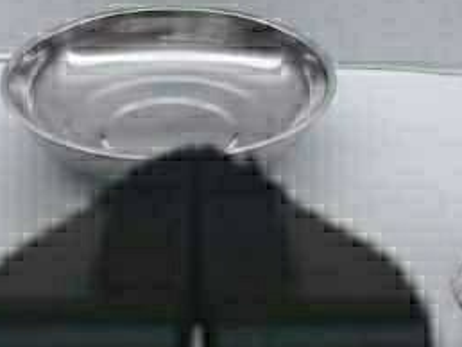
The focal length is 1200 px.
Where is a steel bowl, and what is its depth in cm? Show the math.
Position in the image: (169, 83)
Opposite edges: (12, 110), (325, 57)
Apparent span = sqrt((325 - 12)**2 + (110 - 57)**2) = 317 px
Real span ~ 26.2 cm
Distance from the camera = focal length * real span / apparent span = 1200 * 26.2 / 317 = 99.2 cm
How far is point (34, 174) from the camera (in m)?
0.941
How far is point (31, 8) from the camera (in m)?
1.096
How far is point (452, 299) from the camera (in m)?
0.804
